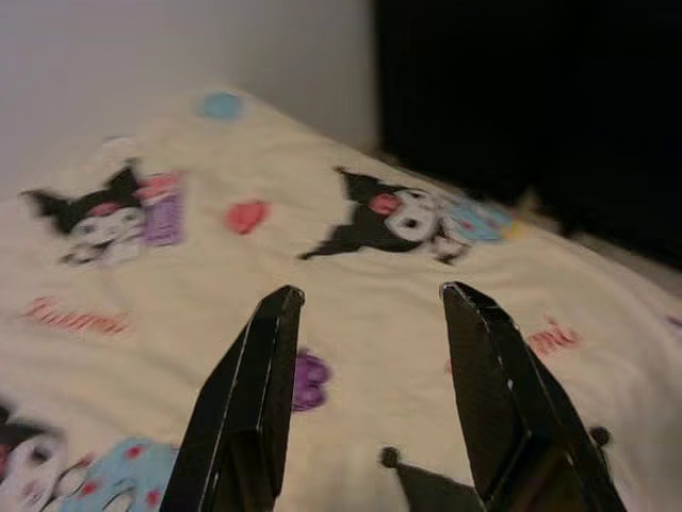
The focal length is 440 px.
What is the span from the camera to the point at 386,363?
1.674 ft

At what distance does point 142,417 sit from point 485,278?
0.44 meters

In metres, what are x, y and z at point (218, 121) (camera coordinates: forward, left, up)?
(0.890, 0.253, 0.278)

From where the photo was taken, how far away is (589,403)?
442 millimetres

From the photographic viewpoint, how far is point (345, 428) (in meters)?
0.46

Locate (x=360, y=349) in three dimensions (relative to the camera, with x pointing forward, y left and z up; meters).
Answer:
(0.528, -0.020, -0.109)

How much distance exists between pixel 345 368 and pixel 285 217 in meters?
0.30

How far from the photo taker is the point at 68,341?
0.57 meters

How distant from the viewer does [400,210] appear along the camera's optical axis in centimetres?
67.4

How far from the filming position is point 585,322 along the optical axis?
500 millimetres

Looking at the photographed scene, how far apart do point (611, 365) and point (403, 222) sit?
0.32m

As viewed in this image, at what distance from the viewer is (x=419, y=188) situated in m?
0.71

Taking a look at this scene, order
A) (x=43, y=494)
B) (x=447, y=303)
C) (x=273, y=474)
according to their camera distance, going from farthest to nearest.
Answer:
(x=43, y=494), (x=447, y=303), (x=273, y=474)

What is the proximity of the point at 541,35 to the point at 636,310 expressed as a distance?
673mm

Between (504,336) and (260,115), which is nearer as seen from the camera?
(504,336)

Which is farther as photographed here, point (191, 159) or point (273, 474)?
point (191, 159)

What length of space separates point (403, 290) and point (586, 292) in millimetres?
220

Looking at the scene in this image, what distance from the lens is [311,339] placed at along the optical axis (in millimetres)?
547

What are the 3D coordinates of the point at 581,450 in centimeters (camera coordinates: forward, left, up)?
(6.5, -3.5, -2.8)

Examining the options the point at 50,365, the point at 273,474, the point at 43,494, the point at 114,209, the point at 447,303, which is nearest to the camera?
the point at 273,474

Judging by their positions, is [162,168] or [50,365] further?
[162,168]

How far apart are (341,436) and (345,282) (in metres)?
0.21

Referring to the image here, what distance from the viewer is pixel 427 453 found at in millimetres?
440
